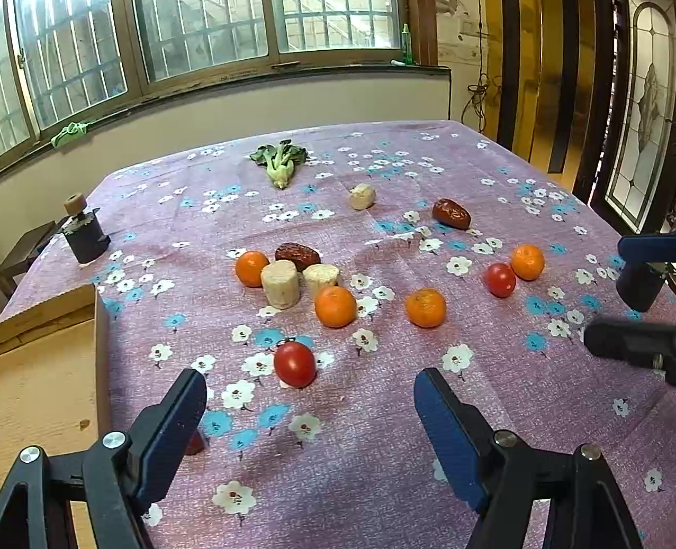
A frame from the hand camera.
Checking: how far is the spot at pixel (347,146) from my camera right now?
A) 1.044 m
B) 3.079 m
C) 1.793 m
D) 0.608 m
D
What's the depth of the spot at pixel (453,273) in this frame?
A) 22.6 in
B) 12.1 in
B
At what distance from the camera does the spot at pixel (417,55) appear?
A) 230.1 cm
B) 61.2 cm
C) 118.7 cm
C
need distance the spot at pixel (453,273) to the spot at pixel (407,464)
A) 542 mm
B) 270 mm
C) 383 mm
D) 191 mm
D
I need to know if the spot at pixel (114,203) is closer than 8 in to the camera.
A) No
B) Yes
A
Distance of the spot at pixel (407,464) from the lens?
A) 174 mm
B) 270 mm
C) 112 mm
A
